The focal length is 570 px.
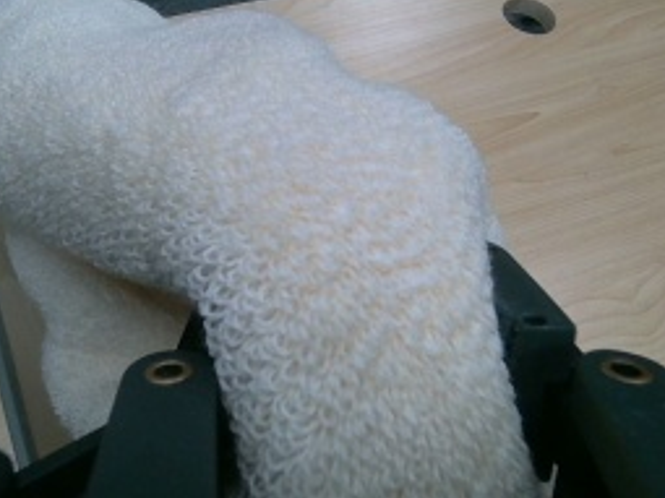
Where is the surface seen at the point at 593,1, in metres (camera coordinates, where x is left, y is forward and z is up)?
(-0.242, 0.538, 0.231)

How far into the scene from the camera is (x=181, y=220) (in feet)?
0.271

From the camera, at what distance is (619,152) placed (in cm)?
44.8

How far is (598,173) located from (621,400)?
40.7cm

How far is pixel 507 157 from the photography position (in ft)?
1.407

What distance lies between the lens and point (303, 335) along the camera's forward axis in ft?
0.242

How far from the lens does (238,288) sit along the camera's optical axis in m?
0.077

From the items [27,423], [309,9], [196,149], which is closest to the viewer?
[196,149]

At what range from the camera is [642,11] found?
0.541 metres

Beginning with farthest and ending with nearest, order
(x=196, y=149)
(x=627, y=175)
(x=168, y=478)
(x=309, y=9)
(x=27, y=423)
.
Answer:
(x=309, y=9)
(x=627, y=175)
(x=27, y=423)
(x=196, y=149)
(x=168, y=478)

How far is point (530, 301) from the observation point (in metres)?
0.083

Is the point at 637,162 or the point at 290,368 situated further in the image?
the point at 637,162

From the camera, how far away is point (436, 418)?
0.234ft

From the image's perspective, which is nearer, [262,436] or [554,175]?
[262,436]

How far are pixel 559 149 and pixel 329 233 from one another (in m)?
0.407

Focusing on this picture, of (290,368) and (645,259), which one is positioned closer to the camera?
(290,368)

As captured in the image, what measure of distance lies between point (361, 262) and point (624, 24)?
559 mm

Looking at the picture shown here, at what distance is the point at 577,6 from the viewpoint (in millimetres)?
531

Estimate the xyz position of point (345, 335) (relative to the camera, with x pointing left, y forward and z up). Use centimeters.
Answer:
(-0.2, 7.4, -1.1)

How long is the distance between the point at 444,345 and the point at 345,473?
0.067ft

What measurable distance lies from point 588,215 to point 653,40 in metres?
0.223

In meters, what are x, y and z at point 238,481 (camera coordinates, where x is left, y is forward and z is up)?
(0.012, 0.072, -0.030)
